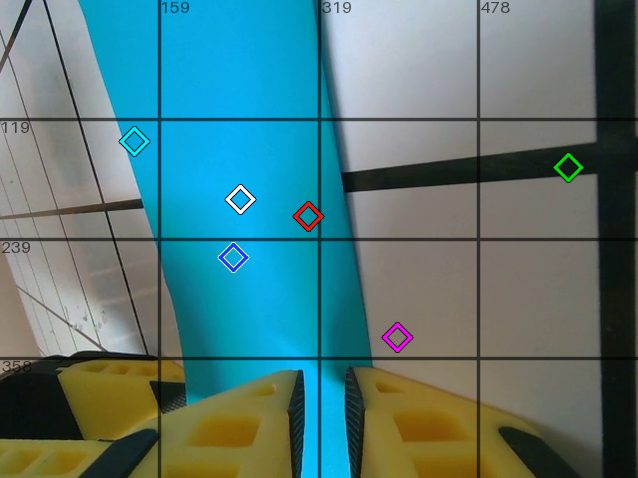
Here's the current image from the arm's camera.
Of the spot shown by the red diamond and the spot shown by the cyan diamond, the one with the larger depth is the spot shown by the cyan diamond.
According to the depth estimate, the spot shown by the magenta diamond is eight centimetres from the camera.
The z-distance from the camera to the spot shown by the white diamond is ten centimetres.
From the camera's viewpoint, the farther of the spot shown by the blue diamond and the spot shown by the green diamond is the spot shown by the blue diamond.
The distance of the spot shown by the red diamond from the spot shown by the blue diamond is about four centimetres.
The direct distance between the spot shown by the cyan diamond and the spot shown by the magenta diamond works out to eleven centimetres.
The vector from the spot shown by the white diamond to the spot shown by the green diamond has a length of eight centimetres.
